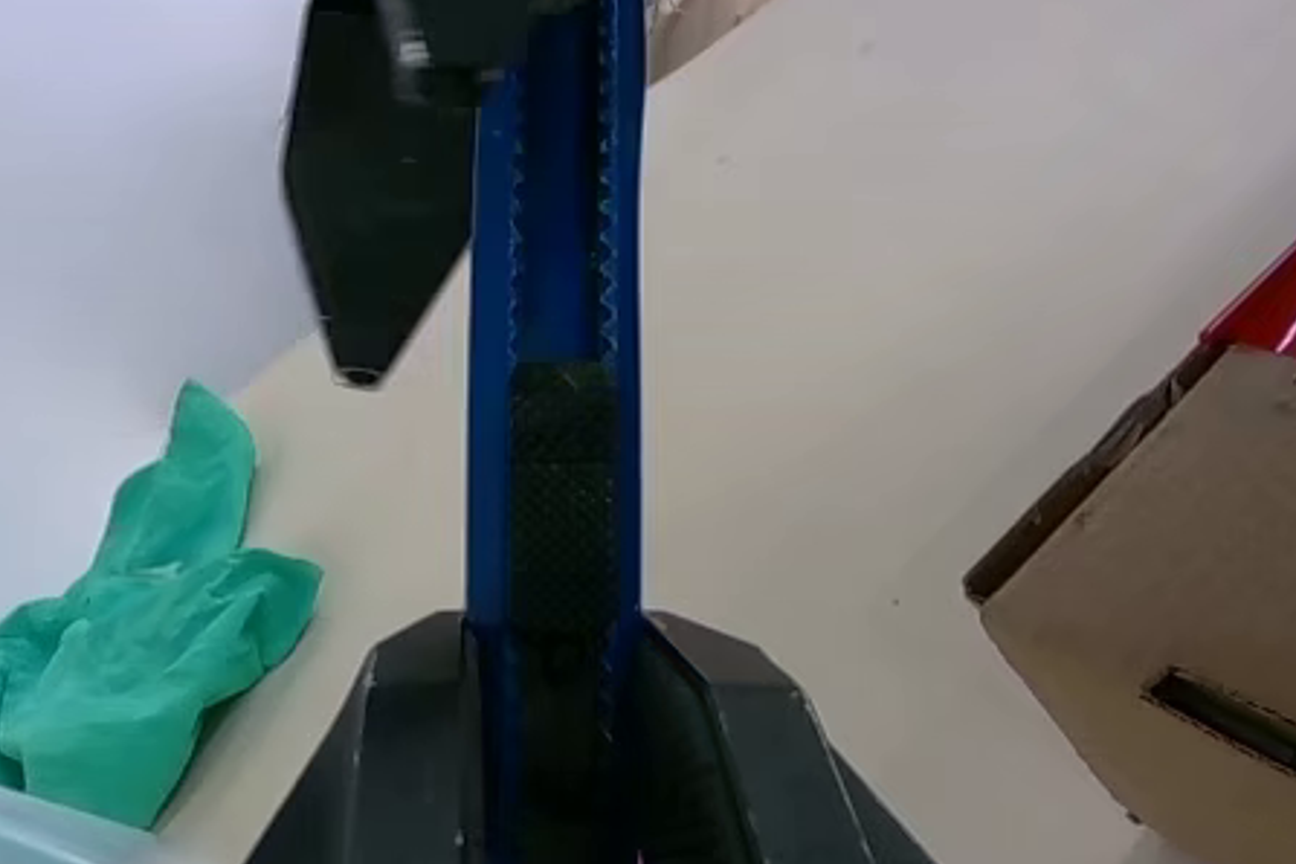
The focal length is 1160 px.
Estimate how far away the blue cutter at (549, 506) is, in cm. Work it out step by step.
Actual size ~ 1.3 cm
Opposite edges: (469, 505), (640, 508)
Size in pixels = sqrt((640 - 469)**2 + (508 - 505)**2) = 171 px
Depth = focal length * actual size / size in pixels = 1160 * 1.3 / 171 = 8.8 cm
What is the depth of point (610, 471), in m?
0.088
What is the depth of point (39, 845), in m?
0.337
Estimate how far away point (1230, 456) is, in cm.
13.0
